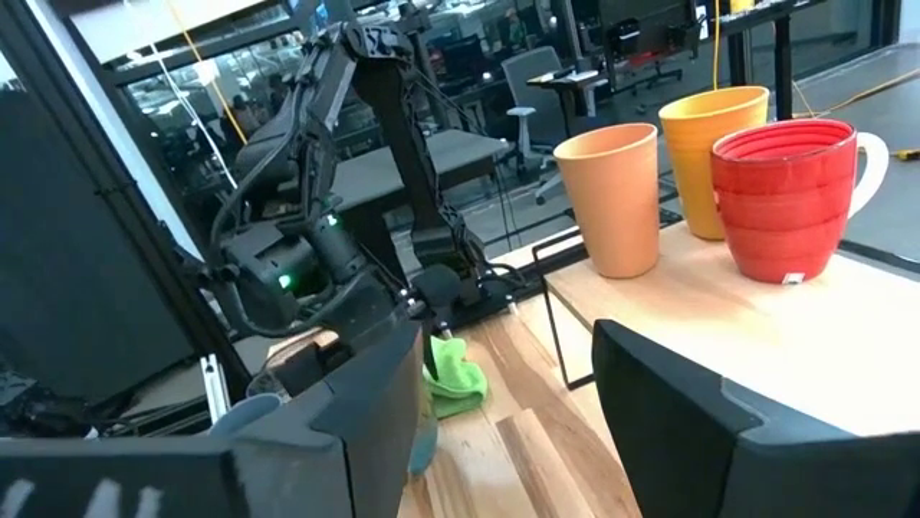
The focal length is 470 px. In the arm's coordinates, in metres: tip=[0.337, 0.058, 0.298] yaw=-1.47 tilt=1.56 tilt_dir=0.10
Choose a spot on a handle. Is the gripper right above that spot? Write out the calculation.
Handle: pixel (870, 143)
Where the gripper would land: below the picture
Offset right in the picture ≈ 0.276 m
Offset up in the picture ≈ 0.258 m
Picture right, in the arm's axes = (cos(yaw), sin(yaw)) = (cos(-1.47), sin(-1.47)) = (0.101, -0.995)
Picture up, in the arm's axes = (-sin(yaw), cos(yaw)) = (0.995, 0.101)
Move = offset right × picture right + offset up × picture up = 0.276 × (0.101, -0.995) + 0.258 × (0.995, 0.101) = (0.285, -0.249) m
Goal = tip + move = (0.337, 0.058) + (0.285, -0.249) = (0.622, -0.191) m
Distance to move = √(0.285² + (-0.249)²) = 0.378 m
Lined up (within 0.02 m)? 0.378 ≥ 0.02, so no
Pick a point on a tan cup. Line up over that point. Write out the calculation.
Tan cup: pixel (608, 157)
Where the gripper would land: below the picture
Offset right in the picture ≈ 0.093 m
Offset up in the picture ≈ 0.279 m
Picture right, in the arm's axes = (cos(yaw), sin(yaw)) = (cos(-1.47), sin(-1.47)) = (0.101, -0.995)
Picture up, in the arm's axes = (-sin(yaw), cos(yaw)) = (0.995, 0.101)
Move = offset right × picture right + offset up × picture up = 0.093 × (0.101, -0.995) + 0.279 × (0.995, 0.101) = (0.287, -0.064) m
Goal = tip + move = (0.337, 0.058) + (0.287, -0.064) = (0.624, -0.006) m
Distance to move = √(0.287² + (-0.064)²) = 0.294 m
Lined up before moving (within 0.02 m)? 0.294 ≥ 0.02, so no
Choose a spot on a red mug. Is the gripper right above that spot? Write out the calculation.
Red mug: pixel (784, 163)
Where the gripper would land: below the picture
Offset right in the picture ≈ 0.192 m
Offset up in the picture ≈ 0.221 m
Picture right, in the arm's axes = (cos(yaw), sin(yaw)) = (cos(-1.47), sin(-1.47)) = (0.101, -0.995)
Picture up, in the arm's axes = (-sin(yaw), cos(yaw)) = (0.995, 0.101)
Move = offset right × picture right + offset up × picture up = 0.192 × (0.101, -0.995) + 0.221 × (0.995, 0.101) = (0.239, -0.169) m
Goal = tip + move = (0.337, 0.058) + (0.239, -0.169) = (0.576, -0.111) m
Distance to move = √(0.239² + (-0.169)²) = 0.293 m
Lined up (within 0.02 m)? 0.293 ≥ 0.02, so no
